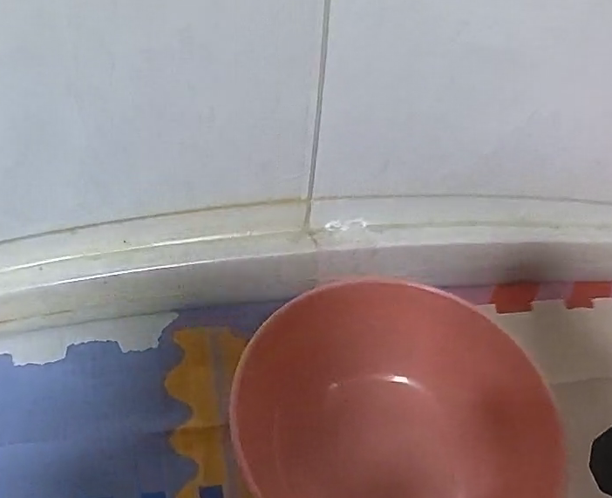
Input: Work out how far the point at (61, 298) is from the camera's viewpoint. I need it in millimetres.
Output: 226 millimetres
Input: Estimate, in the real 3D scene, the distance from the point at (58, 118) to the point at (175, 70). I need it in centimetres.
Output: 4.7 centimetres
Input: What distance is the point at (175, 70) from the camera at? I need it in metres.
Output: 0.188 metres
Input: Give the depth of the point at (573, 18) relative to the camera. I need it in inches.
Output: 8.2 inches
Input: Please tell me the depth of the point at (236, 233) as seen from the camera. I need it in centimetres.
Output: 24.6 centimetres
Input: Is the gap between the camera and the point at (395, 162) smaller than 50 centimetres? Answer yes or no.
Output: yes
